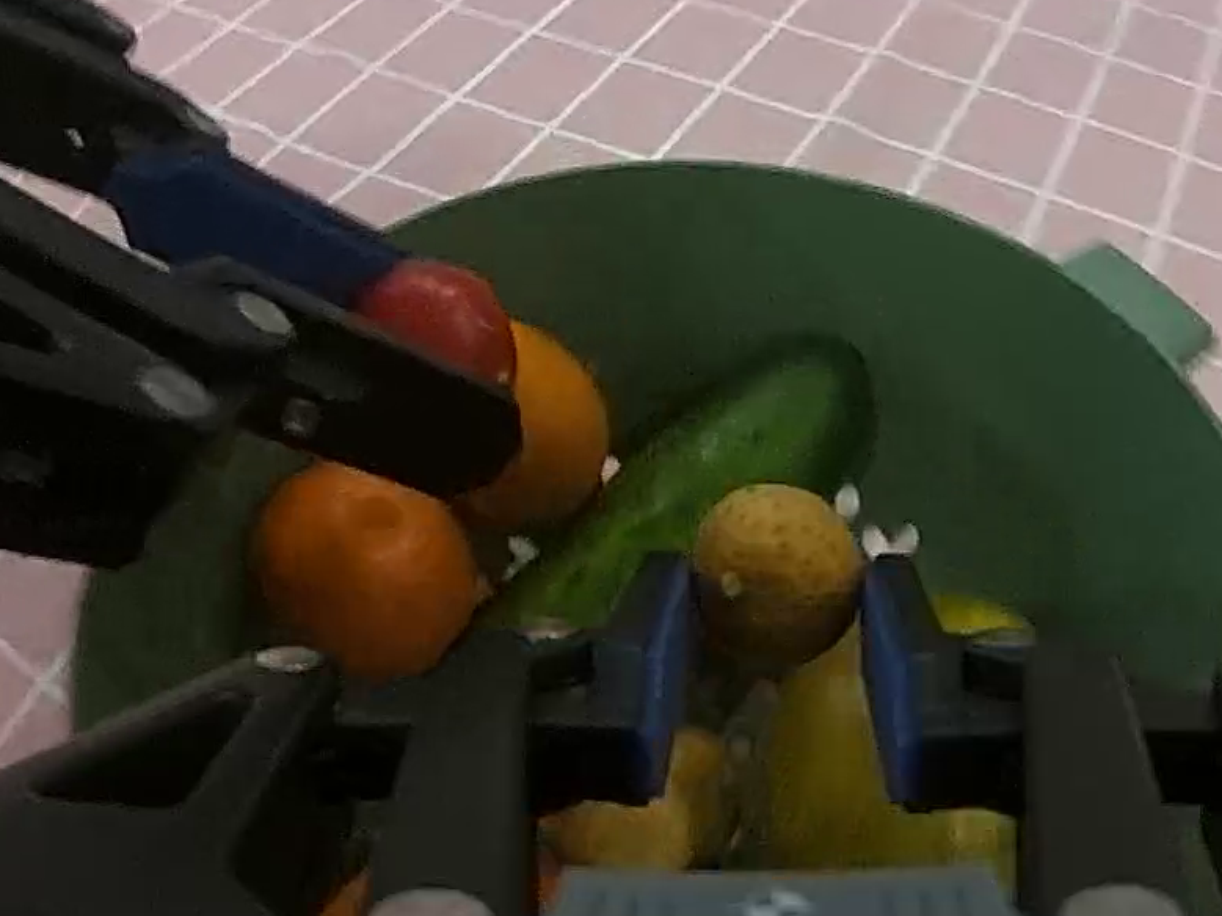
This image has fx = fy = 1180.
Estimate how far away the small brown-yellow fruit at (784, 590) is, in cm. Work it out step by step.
Actual size ~ 2.4 cm
Edge pixels: (765, 485), (798, 667)
Size in the image = sqrt((798 - 765)**2 + (667 - 485)**2) = 185 px
Depth = focal length * actual size / size in the image = 1180 * 2.4 / 185 = 15.3 cm
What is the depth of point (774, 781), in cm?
18.1
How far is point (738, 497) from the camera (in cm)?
14.8
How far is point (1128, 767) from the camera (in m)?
0.08
